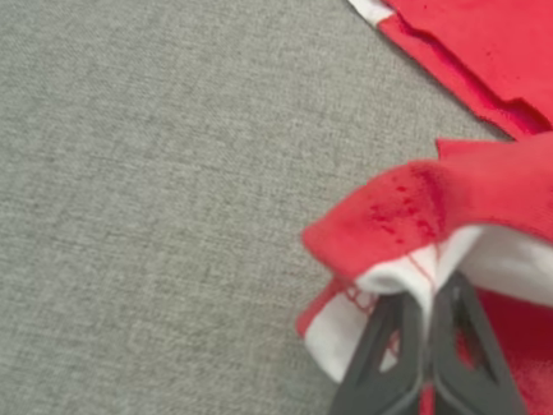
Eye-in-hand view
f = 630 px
The spot at pixel (469, 314) is at a depth of 3.5 inches.
From where the picture was taken, the spot at pixel (144, 96) is about 6.9 inches away.
The camera sees the spot at pixel (116, 63) at a depth of 7.3 inches.
